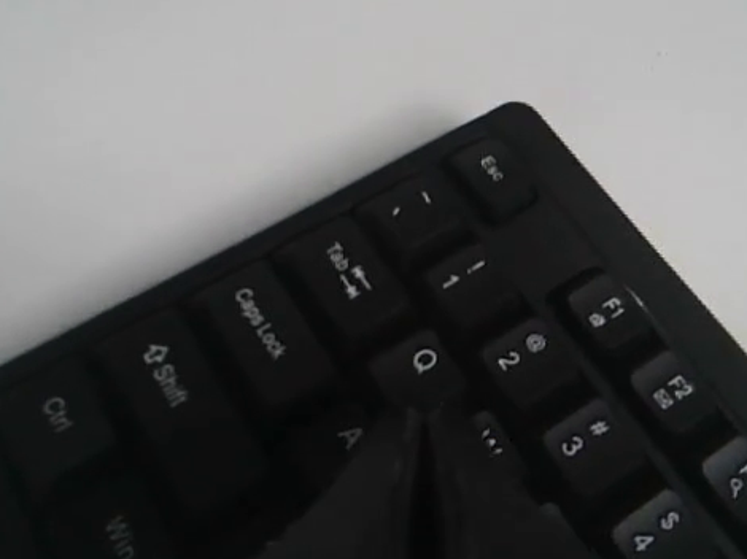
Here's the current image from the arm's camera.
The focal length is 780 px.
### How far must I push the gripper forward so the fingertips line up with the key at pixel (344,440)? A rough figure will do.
2 centimetres.

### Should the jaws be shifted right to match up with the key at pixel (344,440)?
No.

